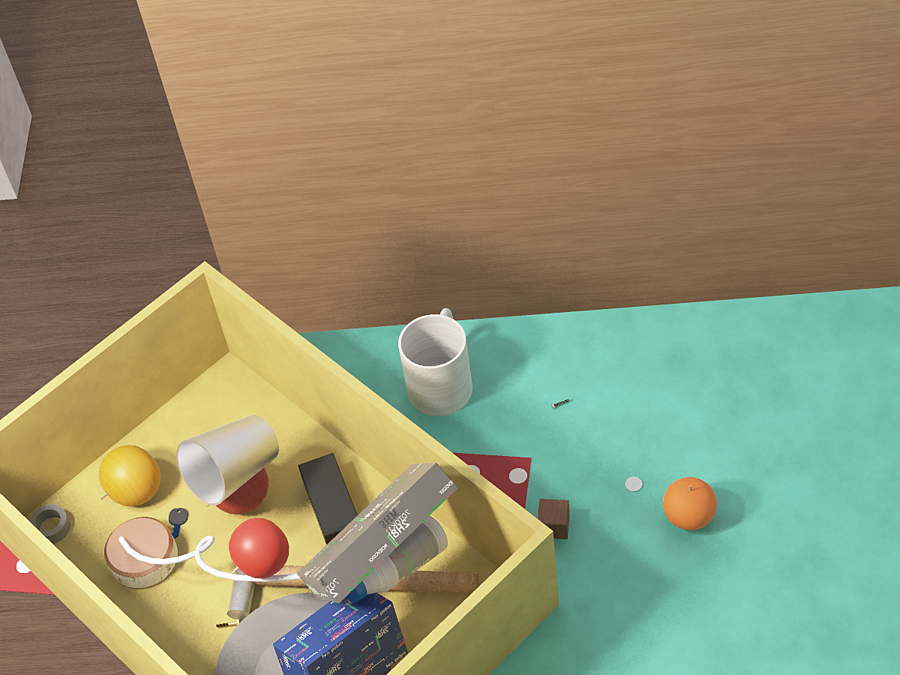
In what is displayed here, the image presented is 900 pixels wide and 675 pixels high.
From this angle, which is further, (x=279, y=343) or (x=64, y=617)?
(x=64, y=617)

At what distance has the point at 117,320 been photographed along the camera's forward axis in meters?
3.169

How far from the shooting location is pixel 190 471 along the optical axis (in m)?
2.016

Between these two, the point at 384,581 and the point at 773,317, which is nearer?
the point at 384,581

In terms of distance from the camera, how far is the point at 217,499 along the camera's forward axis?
1.994 m

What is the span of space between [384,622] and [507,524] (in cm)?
17.6

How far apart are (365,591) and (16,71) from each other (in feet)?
6.915

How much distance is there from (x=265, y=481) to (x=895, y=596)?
76.4 centimetres

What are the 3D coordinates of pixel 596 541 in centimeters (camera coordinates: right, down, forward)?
(17.7, 24.7, 203.4)

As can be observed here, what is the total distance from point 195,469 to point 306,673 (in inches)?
12.53

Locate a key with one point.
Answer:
[178, 519]

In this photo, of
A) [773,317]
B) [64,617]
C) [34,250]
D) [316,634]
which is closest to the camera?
[316,634]

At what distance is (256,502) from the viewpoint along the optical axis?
2.064 meters

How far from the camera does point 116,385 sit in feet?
6.958

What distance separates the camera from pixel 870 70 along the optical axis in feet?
7.806

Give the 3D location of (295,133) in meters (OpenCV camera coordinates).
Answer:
(-0.226, -0.297, 2.450)

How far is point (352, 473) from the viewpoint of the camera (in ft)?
6.961

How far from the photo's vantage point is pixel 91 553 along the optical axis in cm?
208.6
